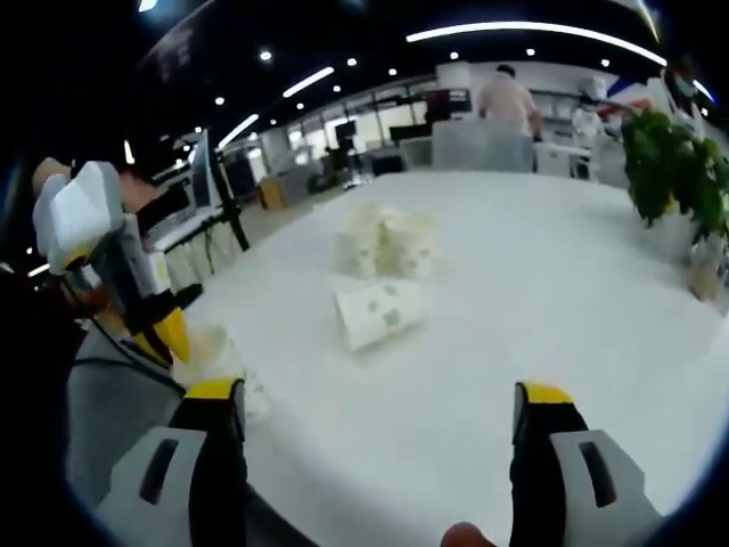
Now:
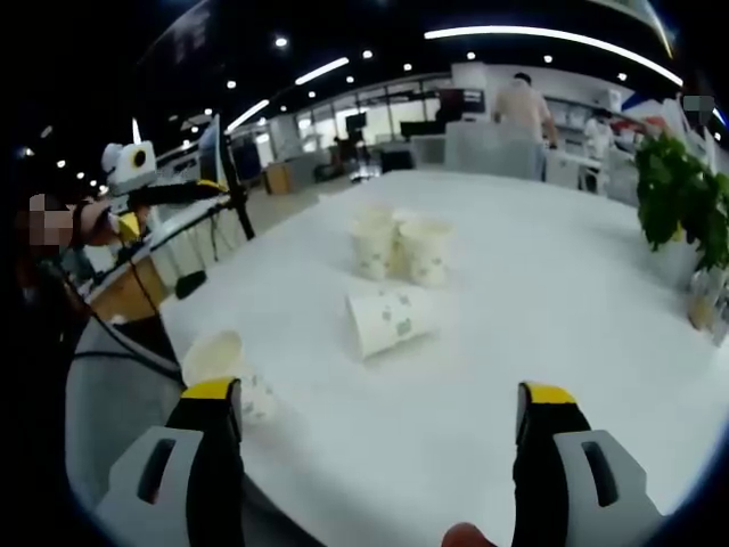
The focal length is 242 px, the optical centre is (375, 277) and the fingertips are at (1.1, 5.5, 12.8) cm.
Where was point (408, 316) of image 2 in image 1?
[397, 307]
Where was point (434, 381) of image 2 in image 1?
[426, 372]
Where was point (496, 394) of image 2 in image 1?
[488, 383]
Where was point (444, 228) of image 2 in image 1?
[429, 220]
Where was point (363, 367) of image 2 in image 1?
[354, 362]
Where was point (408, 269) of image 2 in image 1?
[396, 263]
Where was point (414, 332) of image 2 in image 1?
[403, 323]
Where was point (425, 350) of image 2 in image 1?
[416, 342]
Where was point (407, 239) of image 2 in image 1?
[393, 233]
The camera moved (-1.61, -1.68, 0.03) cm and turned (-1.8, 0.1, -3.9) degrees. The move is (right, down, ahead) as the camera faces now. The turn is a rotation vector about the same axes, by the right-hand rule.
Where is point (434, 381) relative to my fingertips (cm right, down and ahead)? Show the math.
Match in image 1: (426, 372)
Lens distortion: too large to triangulate
Depth by eye ≈ 22.2 cm
Right of the camera ≈ 5.9 cm
Down from the camera ≈ 10.4 cm
From the fingertips = (right, down, depth) − fingertips = (5.9, 10.4, 22.2) − (1.1, 5.5, 12.8) = (4.8, 4.9, 9.4) cm
Is that point where the fingertips would close? no
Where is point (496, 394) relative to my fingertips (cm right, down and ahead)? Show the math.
Match in image 1: (488, 383)
Lens distortion: too large to triangulate
Depth by eye ≈ 19.3 cm
Right of the camera ≈ 11.7 cm
Down from the camera ≈ 11.4 cm
From the fingertips = (right, down, depth) − fingertips = (11.7, 11.4, 19.3) − (1.1, 5.5, 12.8) = (10.6, 5.9, 6.5) cm
Is that point where the fingertips would close? no
